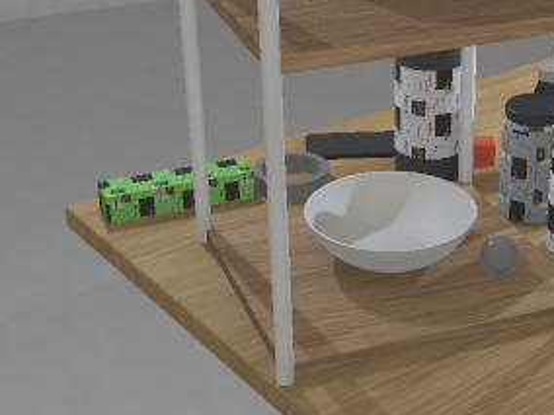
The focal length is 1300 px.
What's the z-distance of the ball @ column 500, row 254 from the camera? Answer: 1.35 m
how far is it the spot at column 96, row 211 to the ball @ column 500, row 254 Answer: 0.51 m
From the camera, how far is the spot at column 445, row 76? Answer: 1.53 m
Farther one, the spot at column 422, row 295 or the phone @ column 352, row 145? Answer: the phone @ column 352, row 145
How far is the spot at column 387, row 201 from where the picture was taken? Answer: 1.48 m
The spot at column 387, row 201 is how far from the phone @ column 352, row 145? Answer: 0.23 m
